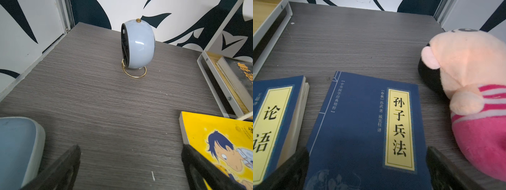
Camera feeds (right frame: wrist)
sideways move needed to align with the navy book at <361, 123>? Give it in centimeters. left by 0.6 centimeters
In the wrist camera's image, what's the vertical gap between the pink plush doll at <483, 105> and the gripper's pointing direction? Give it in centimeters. up by 1.4 centimeters
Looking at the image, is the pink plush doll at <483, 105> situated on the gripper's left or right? right
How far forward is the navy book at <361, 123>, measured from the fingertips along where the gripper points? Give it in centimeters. 4.7 centimeters
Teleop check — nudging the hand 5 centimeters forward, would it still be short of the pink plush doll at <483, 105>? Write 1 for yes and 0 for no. 0
